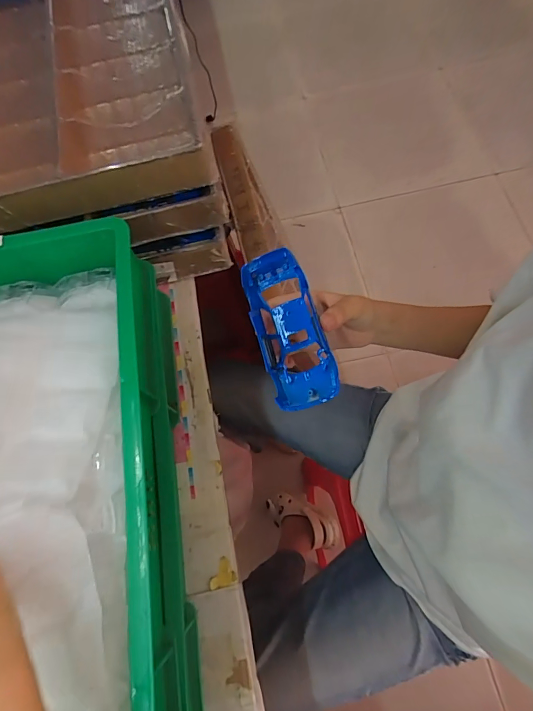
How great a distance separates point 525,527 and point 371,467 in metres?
0.317

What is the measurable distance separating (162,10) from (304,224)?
1.025 metres

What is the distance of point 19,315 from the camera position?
381 mm

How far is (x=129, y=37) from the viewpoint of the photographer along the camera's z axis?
1.647 ft

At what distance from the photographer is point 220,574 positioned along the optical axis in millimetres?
400

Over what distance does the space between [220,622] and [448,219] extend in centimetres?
153.7

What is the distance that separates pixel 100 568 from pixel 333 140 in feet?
5.704

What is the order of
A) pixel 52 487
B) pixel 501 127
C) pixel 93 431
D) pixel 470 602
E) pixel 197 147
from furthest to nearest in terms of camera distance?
pixel 501 127 > pixel 197 147 > pixel 93 431 > pixel 52 487 > pixel 470 602

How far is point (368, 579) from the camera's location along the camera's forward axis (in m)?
0.557

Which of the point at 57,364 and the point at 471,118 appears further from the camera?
the point at 471,118

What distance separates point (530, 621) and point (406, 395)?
0.364 m

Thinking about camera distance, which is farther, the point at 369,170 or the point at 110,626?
the point at 369,170

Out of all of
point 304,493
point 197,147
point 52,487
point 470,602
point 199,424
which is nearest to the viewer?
point 470,602

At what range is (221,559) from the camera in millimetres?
406

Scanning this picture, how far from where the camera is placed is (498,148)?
1.496 meters

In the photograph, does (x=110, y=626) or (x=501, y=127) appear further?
(x=501, y=127)

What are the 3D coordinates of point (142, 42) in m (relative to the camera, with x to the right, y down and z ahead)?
(-0.169, -0.427, 0.513)

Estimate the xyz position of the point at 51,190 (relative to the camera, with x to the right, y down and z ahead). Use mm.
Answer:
(-226, -174, 396)

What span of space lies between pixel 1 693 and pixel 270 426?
49.5 cm

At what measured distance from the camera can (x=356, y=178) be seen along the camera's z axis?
1.504 m

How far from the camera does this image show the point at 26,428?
12.68 inches

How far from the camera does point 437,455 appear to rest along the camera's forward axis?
0.347m

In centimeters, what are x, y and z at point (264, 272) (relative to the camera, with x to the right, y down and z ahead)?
(-0.2, -7.4, 33.6)
